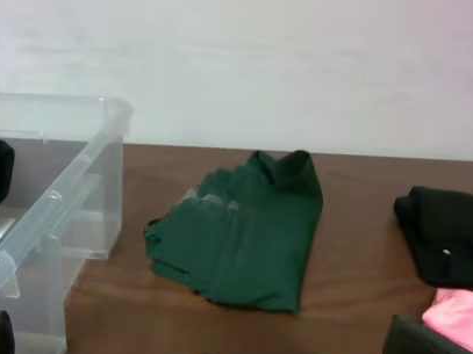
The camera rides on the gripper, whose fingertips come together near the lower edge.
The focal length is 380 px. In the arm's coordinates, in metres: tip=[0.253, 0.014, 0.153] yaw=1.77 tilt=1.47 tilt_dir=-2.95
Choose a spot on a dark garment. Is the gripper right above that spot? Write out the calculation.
Dark garment: pixel (471, 243)
Going straight down, the gripper lands: below the picture
Error right in the picture ≈ 0.250 m
Error up in the picture ≈ 0.217 m
Picture right, in the arm's axes = (cos(yaw), sin(yaw)) = (cos(1.77), sin(1.77)) = (-0.198, 0.980)
Picture up, in the arm's axes = (-sin(yaw), cos(yaw)) = (-0.980, -0.198)
Move = error right × picture right + error up × picture up = 0.250 × (-0.198, 0.980) + 0.217 × (-0.980, -0.198) = (-0.262, 0.202) m
Target = tip + move = (0.253, 0.014) + (-0.262, 0.202) = (-0.009, 0.216) m
Distance to move = √((-0.262)² + 0.202²) = 0.331 m
Lined up (within 0.02 m)? 0.331 ≥ 0.02, so no
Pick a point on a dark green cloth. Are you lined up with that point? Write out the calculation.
Dark green cloth: pixel (230, 238)
Going straight down, the gripper lands: below the picture
Error right in the picture ≈ 0.027 m
Error up in the picture ≈ 0.205 m
Picture right, in the arm's axes = (cos(yaw), sin(yaw)) = (cos(1.77), sin(1.77)) = (-0.198, 0.980)
Picture up, in the arm's axes = (-sin(yaw), cos(yaw)) = (-0.980, -0.198)
Move = error right × picture right + error up × picture up = 0.027 × (-0.198, 0.980) + 0.205 × (-0.980, -0.198) = (-0.206, -0.014) m
Target = tip + move = (0.253, 0.014) + (-0.206, -0.014) = (0.047, 0.000) m
Distance to move = √((-0.206)² + (-0.014)²) = 0.206 m
Lined up (within 0.02 m)? 0.206 ≥ 0.02, so no
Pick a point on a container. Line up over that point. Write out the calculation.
Container: pixel (65, 131)
Going straight down, the gripper lands: below the picture
Error right in the picture ≈ -0.137 m
Error up in the picture ≈ 0.307 m
Picture right, in the arm's axes = (cos(yaw), sin(yaw)) = (cos(1.77), sin(1.77)) = (-0.198, 0.980)
Picture up, in the arm's axes = (-sin(yaw), cos(yaw)) = (-0.980, -0.198)
Move = error right × picture right + error up × picture up = -0.137 × (-0.198, 0.980) + 0.307 × (-0.980, -0.198) = (-0.274, -0.195) m
Target = tip + move = (0.253, 0.014) + (-0.274, -0.195) = (-0.021, -0.181) m
Distance to move = √((-0.274)² + (-0.195)²) = 0.336 m
Already lined up (within 0.02 m)? 0.336 ≥ 0.02, so no
